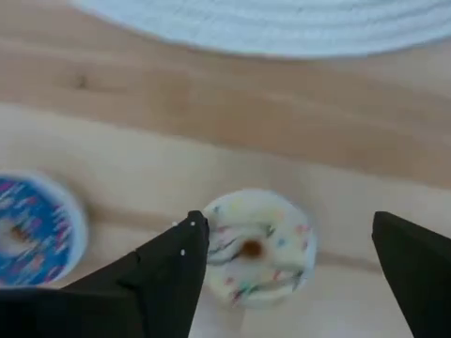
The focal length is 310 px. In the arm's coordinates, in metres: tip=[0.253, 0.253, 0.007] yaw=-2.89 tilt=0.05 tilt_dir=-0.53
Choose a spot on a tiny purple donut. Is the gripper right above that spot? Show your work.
Tiny purple donut: at (18, 230)
Where the gripper would land: (292, 220)
Gap right in the image ≈ -0.103 m
Gap up in the image ≈ -0.006 m
Image right, in the arm's axes = (cos(yaw), sin(yaw)) = (cos(-2.89), sin(-2.89)) = (-0.969, -0.249)
Image up, in the arm's axes = (-sin(yaw), cos(yaw)) = (0.249, -0.969)
Move = gap right · image right + gap up · image up = -0.103 · (-0.969, -0.249) + (-0.006) · (0.249, -0.969) = (0.098, 0.031) m
Goal = tip + move = (0.253, 0.253) + (0.098, 0.031) = (0.351, 0.284) m
Distance to move = √(0.098² + 0.031²) = 0.103 m
Lined up (within 0.02 m)? 0.103 ≥ 0.02, so no
